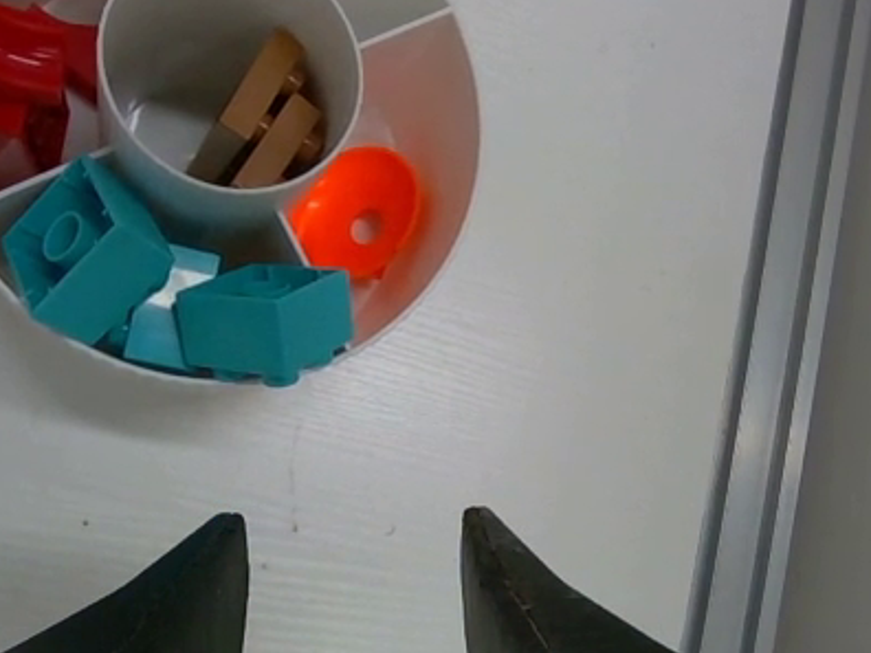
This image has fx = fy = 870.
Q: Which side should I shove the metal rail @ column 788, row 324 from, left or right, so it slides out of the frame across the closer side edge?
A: left
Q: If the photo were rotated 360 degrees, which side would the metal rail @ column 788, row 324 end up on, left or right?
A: right
